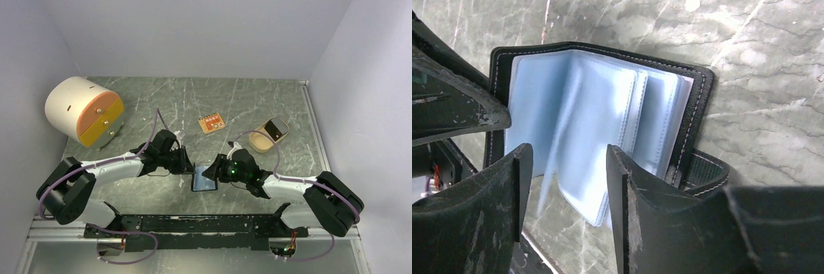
From the fingertips, how far forward (along the gripper axis) is the bluish pockets at (585,105) in centimeters?
3.4
How far do the fingertips need to slide left or right to match up with the bluish pockets at (585,105) in centimeters?
right: 0.9
